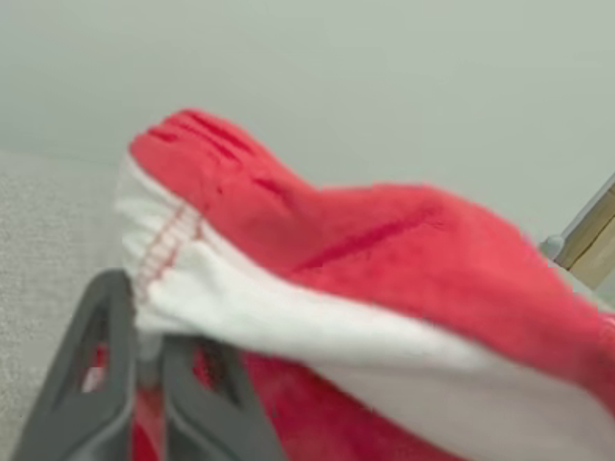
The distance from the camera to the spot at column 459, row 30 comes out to 901mm.
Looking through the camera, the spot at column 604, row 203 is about 1324mm away.
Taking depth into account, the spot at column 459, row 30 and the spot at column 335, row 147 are 180mm apart.
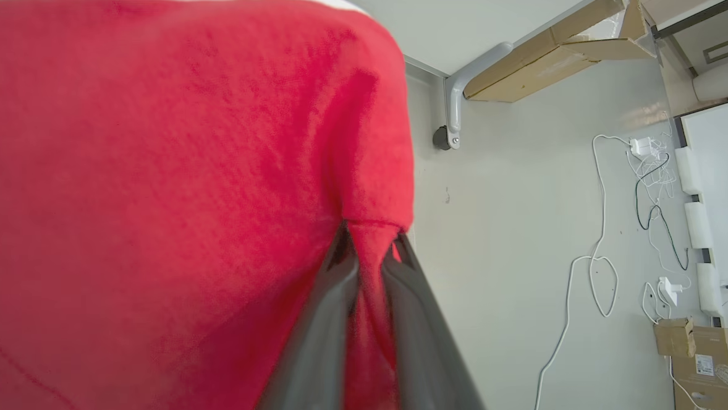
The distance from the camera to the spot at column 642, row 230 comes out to 1774mm.
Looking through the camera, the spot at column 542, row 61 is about 784mm away.
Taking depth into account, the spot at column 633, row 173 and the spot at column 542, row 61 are 1592mm apart.
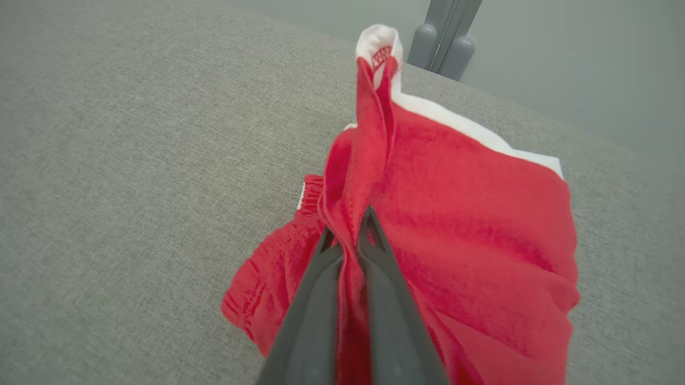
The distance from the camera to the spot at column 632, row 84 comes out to 379mm.
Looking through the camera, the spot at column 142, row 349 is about 137mm away.
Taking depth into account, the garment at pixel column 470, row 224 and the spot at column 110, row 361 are 206mm apart.
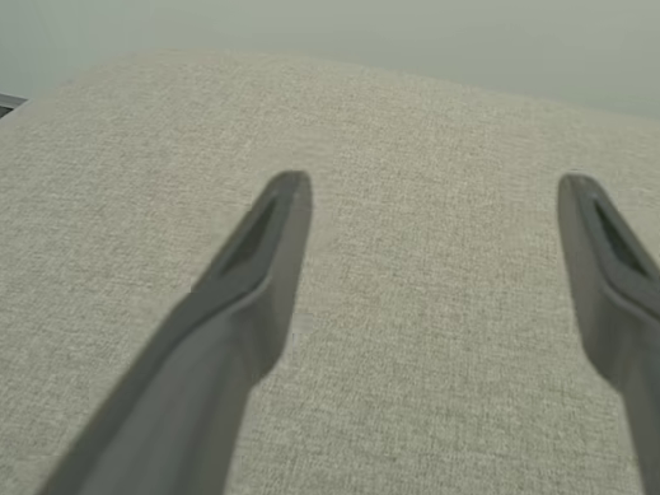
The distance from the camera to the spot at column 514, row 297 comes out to 260mm.
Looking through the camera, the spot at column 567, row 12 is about 643mm away.
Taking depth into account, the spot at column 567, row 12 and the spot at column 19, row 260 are 601mm apart.
